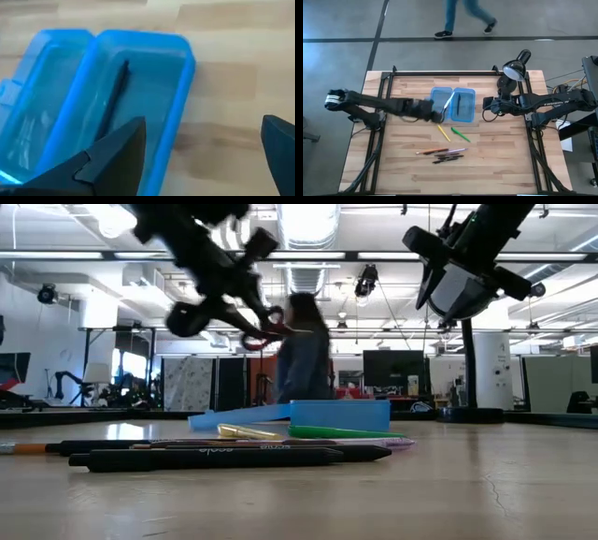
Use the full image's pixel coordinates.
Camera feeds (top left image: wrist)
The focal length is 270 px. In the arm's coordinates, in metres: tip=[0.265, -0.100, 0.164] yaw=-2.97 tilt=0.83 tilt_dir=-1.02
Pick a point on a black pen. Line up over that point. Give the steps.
Black pen: pixel (116, 94)
Going straight down, the gripper lands at: (263, 169)
Offset right in the image ~ -0.169 m
Offset up in the image ~ 0.095 m
Image right, in the arm's axes = (cos(yaw), sin(yaw)) = (cos(-2.97), sin(-2.97)) = (-0.985, -0.171)
Image up, in the arm's axes = (-sin(yaw), cos(yaw)) = (0.171, -0.985)
Move = offset right * image right + offset up * image up = -0.169 * (-0.985, -0.171) + 0.095 * (0.171, -0.985) = (0.183, -0.065) m
Target = tip + move = (0.265, -0.100) + (0.183, -0.065) = (0.448, -0.165) m
Length of the move = sqrt(0.183**2 + (-0.065)**2) = 0.194 m
Lined up already (within 0.02 m)? 0.194 >= 0.02, so no
